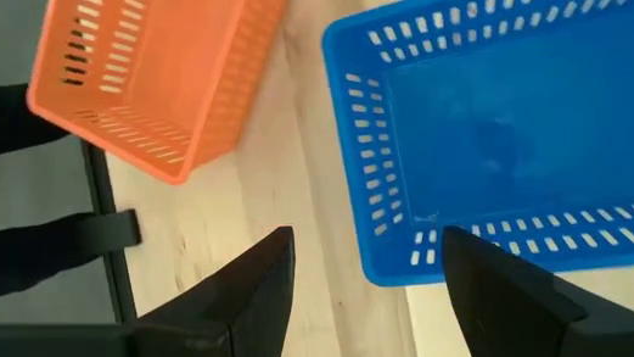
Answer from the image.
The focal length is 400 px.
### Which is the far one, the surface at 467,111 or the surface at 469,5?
The surface at 467,111

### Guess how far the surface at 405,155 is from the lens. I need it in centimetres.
Roughly 21.4 cm

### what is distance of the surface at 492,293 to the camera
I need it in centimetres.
Roughly 7.8 cm

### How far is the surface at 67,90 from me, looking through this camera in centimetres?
Roughly 23.8 cm

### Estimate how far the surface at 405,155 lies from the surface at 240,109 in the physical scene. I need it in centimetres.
Roughly 9.8 cm

